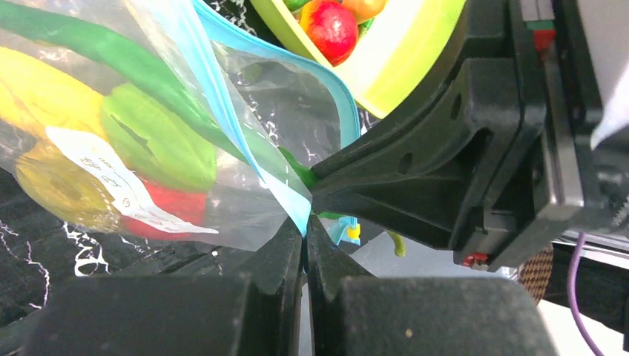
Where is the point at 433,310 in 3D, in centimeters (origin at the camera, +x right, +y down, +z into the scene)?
(1.2, 1.3, 3.1)

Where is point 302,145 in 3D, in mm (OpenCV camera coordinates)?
(-8, -47, 424)

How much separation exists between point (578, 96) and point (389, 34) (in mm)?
448

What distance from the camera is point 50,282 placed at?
292mm

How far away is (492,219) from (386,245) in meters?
0.457

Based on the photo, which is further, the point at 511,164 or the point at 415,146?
the point at 415,146

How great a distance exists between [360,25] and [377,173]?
368 mm

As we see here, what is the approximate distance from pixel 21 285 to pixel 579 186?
1.278ft

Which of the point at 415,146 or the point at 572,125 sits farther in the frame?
the point at 415,146

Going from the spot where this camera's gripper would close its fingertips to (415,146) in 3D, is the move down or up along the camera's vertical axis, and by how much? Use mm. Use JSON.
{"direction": "up", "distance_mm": 30}

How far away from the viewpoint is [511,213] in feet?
0.367

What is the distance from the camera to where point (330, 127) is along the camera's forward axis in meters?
0.439

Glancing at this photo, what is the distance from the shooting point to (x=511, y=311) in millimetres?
31

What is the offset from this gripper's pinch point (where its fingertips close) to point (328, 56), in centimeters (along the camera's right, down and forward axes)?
(2.4, -15.5, 20.3)

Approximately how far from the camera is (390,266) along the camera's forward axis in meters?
0.571

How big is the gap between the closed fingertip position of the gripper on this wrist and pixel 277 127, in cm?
26.7

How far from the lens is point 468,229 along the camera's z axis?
12.3cm

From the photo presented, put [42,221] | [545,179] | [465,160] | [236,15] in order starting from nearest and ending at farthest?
[545,179] < [465,160] < [42,221] < [236,15]

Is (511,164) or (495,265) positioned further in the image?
(495,265)

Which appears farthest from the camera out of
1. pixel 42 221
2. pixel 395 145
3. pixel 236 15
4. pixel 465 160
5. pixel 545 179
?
pixel 236 15

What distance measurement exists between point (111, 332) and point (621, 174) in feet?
0.335

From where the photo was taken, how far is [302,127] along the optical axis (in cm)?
42.0

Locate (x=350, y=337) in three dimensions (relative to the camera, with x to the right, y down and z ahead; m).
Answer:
(0.004, 0.015, 0.030)

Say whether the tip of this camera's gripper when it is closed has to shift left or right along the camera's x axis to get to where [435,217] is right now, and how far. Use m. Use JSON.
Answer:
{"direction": "right", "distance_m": 0.058}

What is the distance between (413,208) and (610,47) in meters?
0.088

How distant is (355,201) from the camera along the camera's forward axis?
6.54 inches

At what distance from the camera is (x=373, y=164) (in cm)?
13.7
